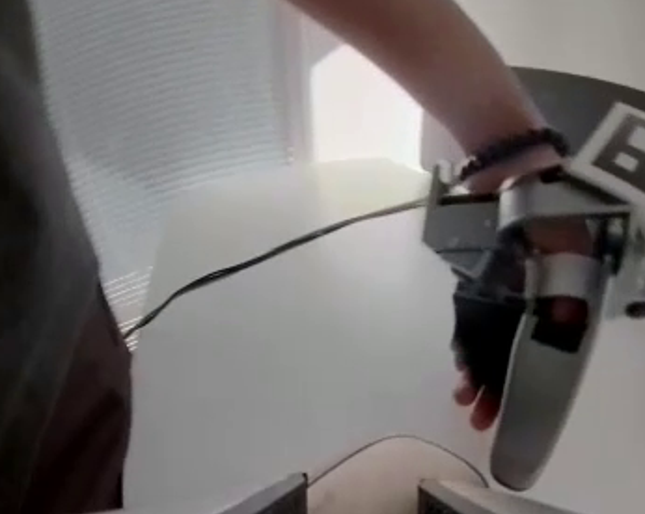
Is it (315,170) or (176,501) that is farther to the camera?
(315,170)

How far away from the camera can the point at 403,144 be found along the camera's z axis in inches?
34.42

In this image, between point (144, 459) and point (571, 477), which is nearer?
point (571, 477)

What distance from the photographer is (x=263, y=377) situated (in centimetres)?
20.5

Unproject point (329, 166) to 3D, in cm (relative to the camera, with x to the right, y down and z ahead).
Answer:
(1.4, -23.8, 75.8)

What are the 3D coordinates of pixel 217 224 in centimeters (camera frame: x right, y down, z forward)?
(-17.5, -5.8, 47.6)

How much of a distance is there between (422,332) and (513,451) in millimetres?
149

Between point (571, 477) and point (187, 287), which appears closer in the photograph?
point (571, 477)

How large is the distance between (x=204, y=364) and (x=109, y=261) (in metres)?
0.792

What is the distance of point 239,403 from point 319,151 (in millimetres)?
765

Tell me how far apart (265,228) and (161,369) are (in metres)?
0.265

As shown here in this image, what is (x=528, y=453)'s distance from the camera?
7.6 cm

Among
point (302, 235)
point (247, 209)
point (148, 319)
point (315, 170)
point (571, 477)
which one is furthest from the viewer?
point (315, 170)

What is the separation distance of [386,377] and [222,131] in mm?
752

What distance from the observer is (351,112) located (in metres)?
0.798

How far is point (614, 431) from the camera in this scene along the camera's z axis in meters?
0.116

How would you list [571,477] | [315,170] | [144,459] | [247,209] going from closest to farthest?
[571,477] < [144,459] < [247,209] < [315,170]

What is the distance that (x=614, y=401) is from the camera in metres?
0.138

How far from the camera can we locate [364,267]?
1.073ft

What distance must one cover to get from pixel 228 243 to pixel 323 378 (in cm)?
27.6

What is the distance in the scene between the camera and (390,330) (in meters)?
0.236

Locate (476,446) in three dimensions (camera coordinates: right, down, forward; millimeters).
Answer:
(99, 118, 135)

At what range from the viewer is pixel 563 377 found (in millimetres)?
76
